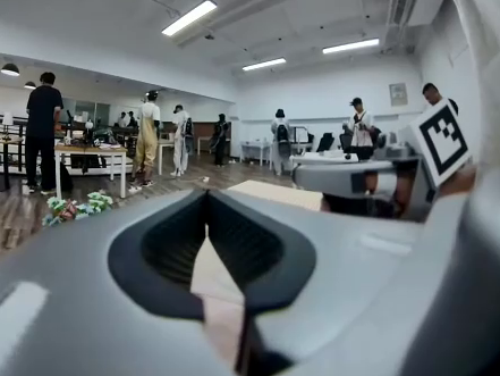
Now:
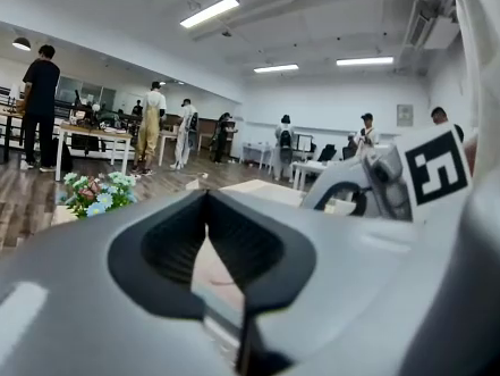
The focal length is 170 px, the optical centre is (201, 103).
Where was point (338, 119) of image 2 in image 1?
[331, 107]
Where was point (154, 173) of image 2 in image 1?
[155, 183]
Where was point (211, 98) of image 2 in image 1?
[203, 101]
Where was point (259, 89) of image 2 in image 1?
[250, 86]
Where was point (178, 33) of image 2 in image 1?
[162, 42]
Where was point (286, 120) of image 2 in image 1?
[280, 115]
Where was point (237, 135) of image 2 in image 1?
[234, 135]
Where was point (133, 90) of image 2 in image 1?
[126, 102]
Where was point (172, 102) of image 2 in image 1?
[166, 110]
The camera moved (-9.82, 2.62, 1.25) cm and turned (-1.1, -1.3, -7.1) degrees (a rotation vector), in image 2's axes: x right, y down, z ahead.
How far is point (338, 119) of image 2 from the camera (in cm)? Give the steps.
In image 1: (331, 107)
Lens distortion: too large to triangulate
Depth by eye ≈ 394.4 cm
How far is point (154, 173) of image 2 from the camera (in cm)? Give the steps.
In image 1: (155, 183)
Lens distortion: too large to triangulate
Depth by eye ≈ 298.0 cm
